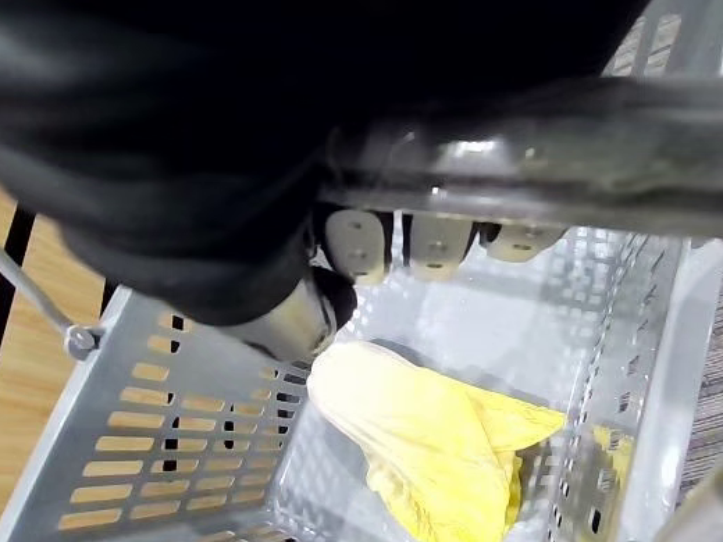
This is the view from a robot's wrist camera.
The pale yellow leafy vegetable at (424,445) lies at roughly 28.3cm from the camera.
The z-distance from the camera to the point at (473,302) is 34.3cm.
The estimated depth of the point at (202,179) from the camera is 5.6cm.
As the crow flies, the pale yellow leafy vegetable at (424,445) to the point at (109,469) is 19.8cm.
The camera sees the point at (109,469) at a depth of 24.2cm.
